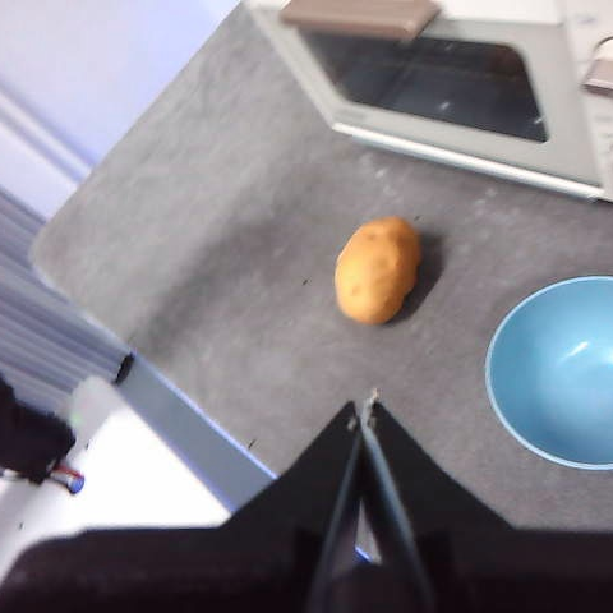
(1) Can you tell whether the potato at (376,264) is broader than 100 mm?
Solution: No.
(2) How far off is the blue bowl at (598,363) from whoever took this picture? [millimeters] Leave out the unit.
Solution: 388
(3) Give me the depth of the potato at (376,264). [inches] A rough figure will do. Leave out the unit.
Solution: 18
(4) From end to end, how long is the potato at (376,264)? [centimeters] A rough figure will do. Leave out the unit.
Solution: 9
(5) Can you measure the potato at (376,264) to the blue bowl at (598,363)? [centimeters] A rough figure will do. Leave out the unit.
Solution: 17
